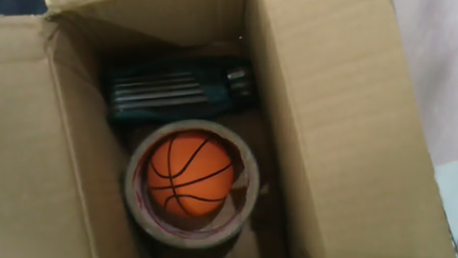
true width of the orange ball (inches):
2
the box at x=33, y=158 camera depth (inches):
9
